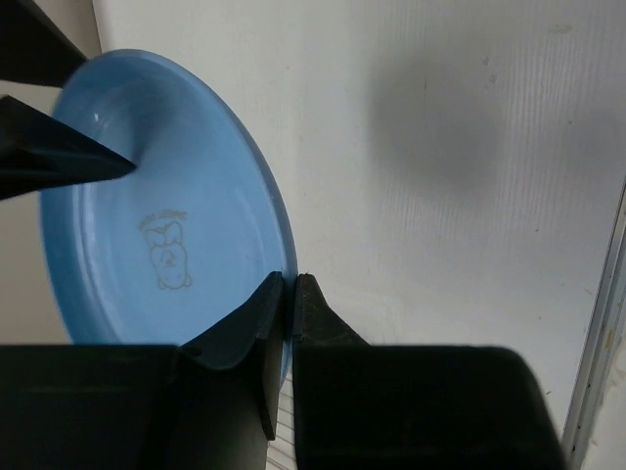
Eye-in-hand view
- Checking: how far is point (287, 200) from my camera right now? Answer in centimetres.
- About 47.9 cm.
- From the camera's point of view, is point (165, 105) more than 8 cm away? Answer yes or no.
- Yes.
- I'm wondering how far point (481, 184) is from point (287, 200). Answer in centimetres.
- About 22.7 cm.
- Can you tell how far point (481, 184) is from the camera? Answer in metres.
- About 0.340 m.
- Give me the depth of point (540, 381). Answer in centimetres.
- About 36.0 cm.
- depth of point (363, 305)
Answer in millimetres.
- About 458 mm.
